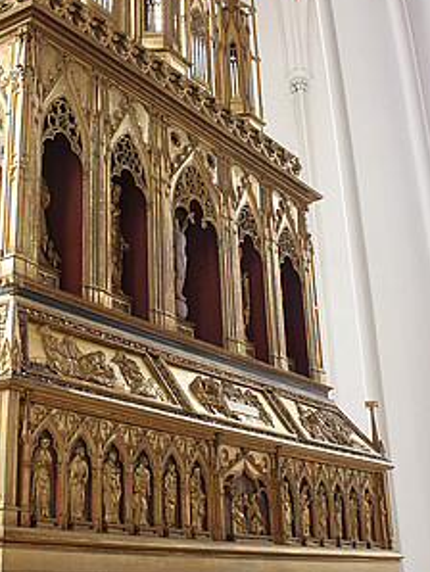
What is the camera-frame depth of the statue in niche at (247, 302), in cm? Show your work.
Edge pixels: (245, 271), (247, 333)
True size across the line of sight: about 35.6 cm
Size in the image = sqrt((247 - 245)^2 + (333 - 271)^2) = 62 px
Focal length: about 920 px
Distance = focal length * true size / size in the image = 920 * 35.6 / 62 = 528.3 cm
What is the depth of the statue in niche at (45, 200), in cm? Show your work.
Edge pixels: (41, 179), (55, 271)
True size across the line of sight: about 39.7 cm
Size in the image = sqrt((55 - 41)^2 + (271 - 179)^2) = 93 px
Distance = focal length * true size / size in the image = 920 * 39.7 / 93 = 392.7 cm
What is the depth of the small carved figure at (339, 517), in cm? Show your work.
Edge pixels: (338, 489), (339, 545)
True size across the line of sight: about 28.9 cm
Size in the image = sqrt((339 - 338)^2 + (545 - 489)^2) = 56 px
Distance = focal length * true size / size in the image = 920 * 28.9 / 56 = 474.8 cm
